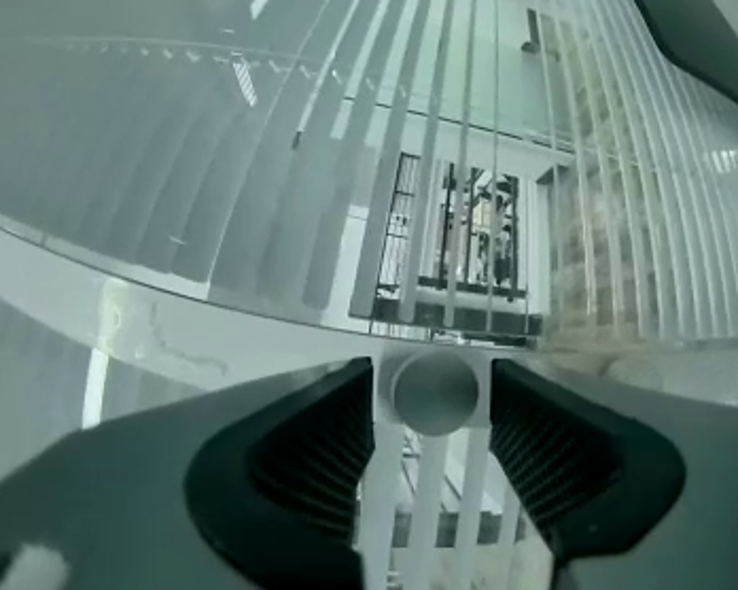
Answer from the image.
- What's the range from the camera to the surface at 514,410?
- 87 millimeters
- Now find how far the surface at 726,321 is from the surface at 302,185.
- 286 millimeters
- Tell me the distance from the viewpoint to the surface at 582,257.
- 151 millimeters
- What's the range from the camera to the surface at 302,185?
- 159 millimeters
